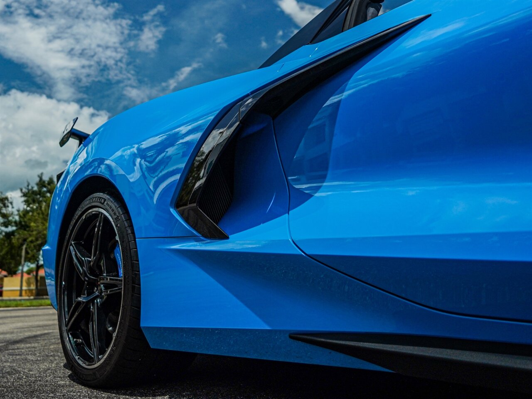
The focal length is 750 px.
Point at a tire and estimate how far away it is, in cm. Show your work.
Position in the image: (105, 300)
Endpoints: (87, 198), (121, 385)
Apparent span = sqrt((121 - 87)^2 + (385 - 198)^2) = 190 px
Real span: about 65.3 cm
Distance = focal length * real span / apparent span = 750 * 65.3 / 190 = 257.8 cm
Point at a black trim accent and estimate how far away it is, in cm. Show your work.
Position in the image: (271, 108)
Endpoints: (178, 210), (429, 14)
Apparent span = sqrt((429 - 178)^2 + (210 - 14)^2) = 318 px
Real span: about 94.3 cm
Distance = focal length * real span / apparent span = 750 * 94.3 / 318 = 222.4 cm
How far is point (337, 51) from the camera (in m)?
2.155
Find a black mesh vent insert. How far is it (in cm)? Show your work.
Position in the image: (219, 186)
Endpoints: (209, 218), (233, 140)
Apparent span = sqrt((233 - 209)^2 + (218 - 140)^2) = 82 px
Real span: about 24.9 cm
Distance = focal length * real span / apparent span = 750 * 24.9 / 82 = 227.7 cm
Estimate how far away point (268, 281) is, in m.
2.094
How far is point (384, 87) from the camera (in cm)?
204.5
